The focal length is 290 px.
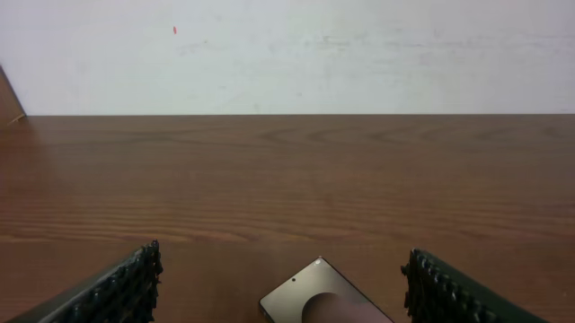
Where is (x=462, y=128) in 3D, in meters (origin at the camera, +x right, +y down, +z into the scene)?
(0.336, -0.064, 0.564)

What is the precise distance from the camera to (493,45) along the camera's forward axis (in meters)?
0.56

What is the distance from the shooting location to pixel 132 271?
78 mm

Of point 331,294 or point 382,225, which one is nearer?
point 331,294

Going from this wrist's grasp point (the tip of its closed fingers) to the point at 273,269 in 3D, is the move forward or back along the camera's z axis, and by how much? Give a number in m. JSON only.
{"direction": "forward", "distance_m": 0.195}

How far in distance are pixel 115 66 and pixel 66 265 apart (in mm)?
416

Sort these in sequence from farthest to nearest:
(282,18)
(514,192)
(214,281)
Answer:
(282,18)
(514,192)
(214,281)

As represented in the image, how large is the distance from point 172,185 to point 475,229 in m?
0.39

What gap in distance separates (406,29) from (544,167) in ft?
1.07

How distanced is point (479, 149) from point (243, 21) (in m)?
0.47

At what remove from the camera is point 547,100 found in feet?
2.02

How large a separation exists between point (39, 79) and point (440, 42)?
0.79 m

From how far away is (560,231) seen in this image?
332 millimetres

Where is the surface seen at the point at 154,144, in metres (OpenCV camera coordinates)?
(-0.238, -0.030, 0.510)

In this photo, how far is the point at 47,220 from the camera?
349 millimetres

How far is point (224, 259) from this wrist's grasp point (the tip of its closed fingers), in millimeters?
225

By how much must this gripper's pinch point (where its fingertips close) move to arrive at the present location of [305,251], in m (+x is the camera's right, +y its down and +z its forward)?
(0.018, 0.062, 0.214)

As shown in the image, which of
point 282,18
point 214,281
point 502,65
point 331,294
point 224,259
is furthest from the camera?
point 502,65

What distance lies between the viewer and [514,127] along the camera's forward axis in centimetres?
56.9

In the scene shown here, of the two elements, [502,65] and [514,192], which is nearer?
[514,192]

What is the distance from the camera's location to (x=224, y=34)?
540mm

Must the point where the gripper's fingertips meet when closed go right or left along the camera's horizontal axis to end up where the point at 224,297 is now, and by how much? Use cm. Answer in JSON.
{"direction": "left", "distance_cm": 5.8}

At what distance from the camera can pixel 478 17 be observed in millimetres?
531

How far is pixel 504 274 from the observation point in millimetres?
284

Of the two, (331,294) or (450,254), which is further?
(450,254)

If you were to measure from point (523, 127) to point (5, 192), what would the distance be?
87.3 cm

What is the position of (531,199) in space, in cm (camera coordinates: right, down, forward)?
(32.0, 5.0, 38.2)
